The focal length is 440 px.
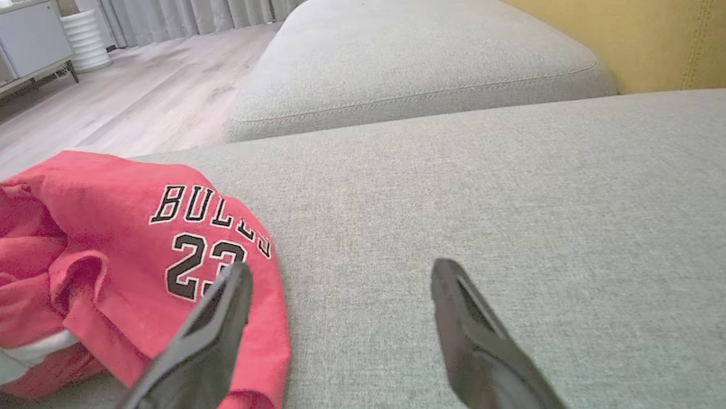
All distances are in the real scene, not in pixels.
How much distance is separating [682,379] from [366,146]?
0.858 ft

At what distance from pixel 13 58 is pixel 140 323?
2.89 meters

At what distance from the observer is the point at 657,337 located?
0.582 ft

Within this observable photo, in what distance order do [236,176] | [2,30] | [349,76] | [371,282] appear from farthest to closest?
[2,30] → [349,76] → [236,176] → [371,282]

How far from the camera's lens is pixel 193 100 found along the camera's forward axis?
2.02m

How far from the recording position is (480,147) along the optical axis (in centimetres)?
33.6

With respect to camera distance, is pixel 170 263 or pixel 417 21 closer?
pixel 170 263

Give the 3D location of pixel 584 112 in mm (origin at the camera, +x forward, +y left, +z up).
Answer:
(386, -183, 76)

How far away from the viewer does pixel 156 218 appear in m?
0.20

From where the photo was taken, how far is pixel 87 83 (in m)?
2.73

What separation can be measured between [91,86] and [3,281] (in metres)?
2.97

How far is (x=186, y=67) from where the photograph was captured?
2656mm

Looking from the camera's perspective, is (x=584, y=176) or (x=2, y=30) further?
(x=2, y=30)

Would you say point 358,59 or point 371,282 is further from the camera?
point 358,59

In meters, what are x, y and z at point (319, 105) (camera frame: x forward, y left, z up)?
(0.619, 0.061, 0.135)

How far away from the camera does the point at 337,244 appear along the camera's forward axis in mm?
248

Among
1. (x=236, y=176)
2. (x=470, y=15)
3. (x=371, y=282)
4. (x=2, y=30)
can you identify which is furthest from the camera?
(x=2, y=30)

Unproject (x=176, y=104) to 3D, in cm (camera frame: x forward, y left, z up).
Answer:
(200.9, 85.5, 45.5)

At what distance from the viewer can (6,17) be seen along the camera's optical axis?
226.2 centimetres

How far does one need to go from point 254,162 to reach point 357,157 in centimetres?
8.8

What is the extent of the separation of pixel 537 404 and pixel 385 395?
0.11 meters

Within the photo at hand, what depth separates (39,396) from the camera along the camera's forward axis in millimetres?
177

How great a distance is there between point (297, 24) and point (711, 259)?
1016 millimetres
